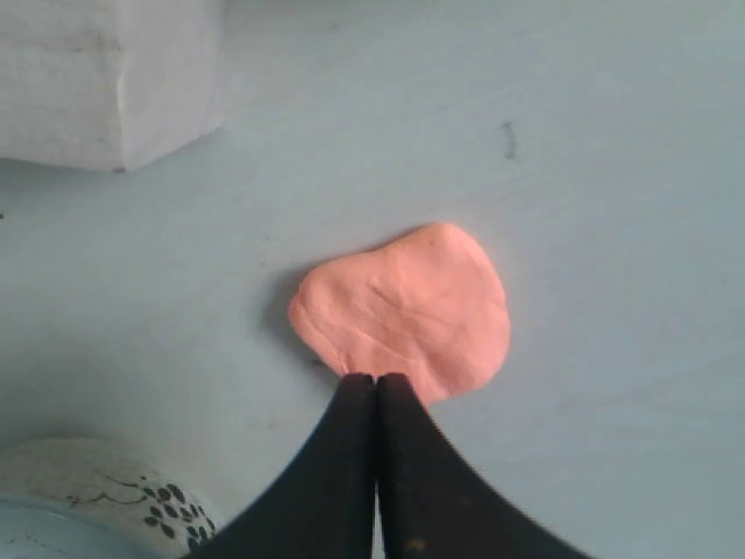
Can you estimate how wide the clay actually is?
2.3 in, roughly.
